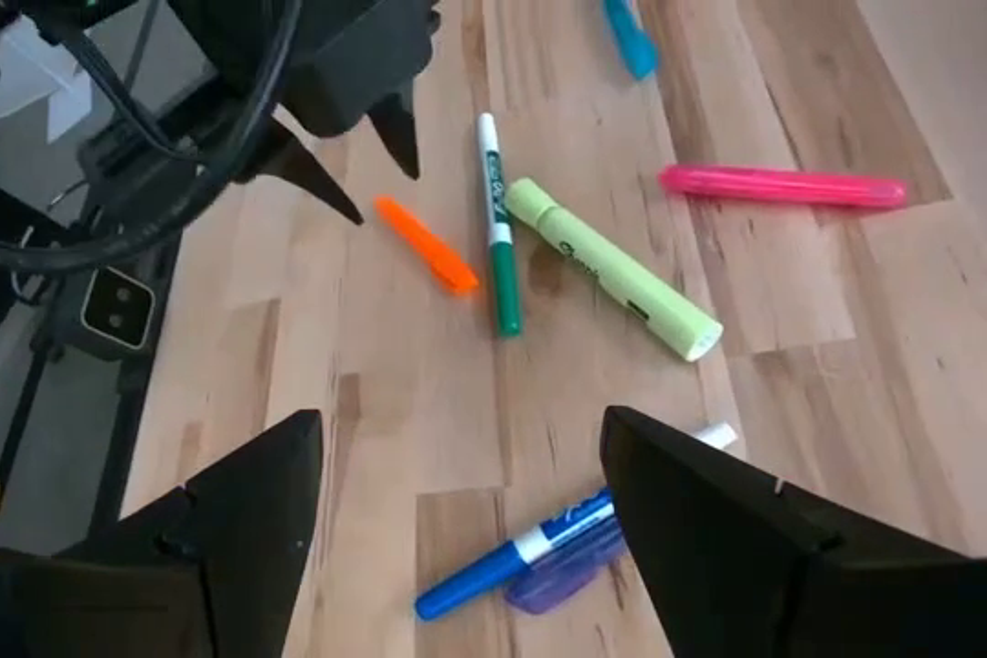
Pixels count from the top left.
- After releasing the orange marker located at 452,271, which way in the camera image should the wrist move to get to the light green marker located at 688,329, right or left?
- Right
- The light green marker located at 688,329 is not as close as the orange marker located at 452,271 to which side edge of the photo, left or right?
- Left
